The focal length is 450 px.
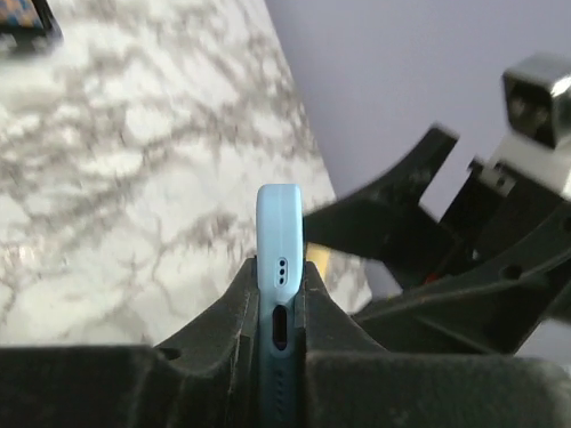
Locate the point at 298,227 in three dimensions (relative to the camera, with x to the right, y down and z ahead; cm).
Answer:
(0.4, 0.4, 11.8)

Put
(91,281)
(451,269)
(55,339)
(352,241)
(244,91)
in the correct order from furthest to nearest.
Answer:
(244,91)
(91,281)
(55,339)
(352,241)
(451,269)

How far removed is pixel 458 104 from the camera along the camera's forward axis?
723 millimetres

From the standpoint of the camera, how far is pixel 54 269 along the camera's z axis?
35.4 cm

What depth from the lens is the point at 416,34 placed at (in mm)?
737

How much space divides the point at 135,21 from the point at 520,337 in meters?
0.505

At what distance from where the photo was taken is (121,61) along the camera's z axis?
0.480 meters

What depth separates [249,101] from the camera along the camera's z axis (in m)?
0.667

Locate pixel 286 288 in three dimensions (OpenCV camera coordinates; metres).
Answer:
(0.000, 0.018, 0.112)

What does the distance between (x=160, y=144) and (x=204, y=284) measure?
6.27 inches

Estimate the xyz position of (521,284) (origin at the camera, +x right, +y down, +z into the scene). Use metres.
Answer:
(0.103, 0.031, 0.191)

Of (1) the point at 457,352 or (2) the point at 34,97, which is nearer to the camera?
(1) the point at 457,352

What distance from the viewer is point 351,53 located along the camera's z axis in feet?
2.615

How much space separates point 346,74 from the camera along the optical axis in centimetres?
80.7

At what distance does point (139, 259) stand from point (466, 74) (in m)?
0.580

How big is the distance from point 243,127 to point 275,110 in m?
0.111

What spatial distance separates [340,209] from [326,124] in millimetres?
594

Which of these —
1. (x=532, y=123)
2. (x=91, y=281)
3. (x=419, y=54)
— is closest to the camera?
(x=532, y=123)

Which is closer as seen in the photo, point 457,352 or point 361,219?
point 457,352

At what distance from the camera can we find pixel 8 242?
0.332m

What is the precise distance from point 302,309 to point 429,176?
0.673 ft

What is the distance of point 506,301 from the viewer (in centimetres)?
19.9

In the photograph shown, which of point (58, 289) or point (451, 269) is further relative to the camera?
point (58, 289)
